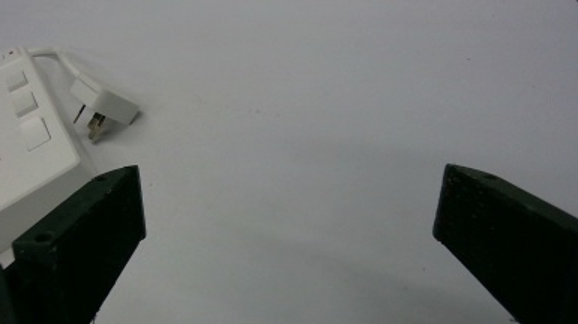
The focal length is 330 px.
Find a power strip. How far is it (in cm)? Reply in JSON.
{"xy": [15, 159], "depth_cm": 18.7}
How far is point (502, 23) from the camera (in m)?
0.229
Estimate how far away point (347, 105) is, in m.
0.201
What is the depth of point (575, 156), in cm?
15.1
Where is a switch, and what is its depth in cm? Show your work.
Pixel: (35, 132)
Opposite edges: (24, 137), (46, 128)
Size in pixels = √((46 - 24)² + (137 - 128)²) = 24 px
Real size ≈ 1.4 cm
Depth = focal length · real size / size in pixels = 330 · 1.4 / 24 = 19.2 cm
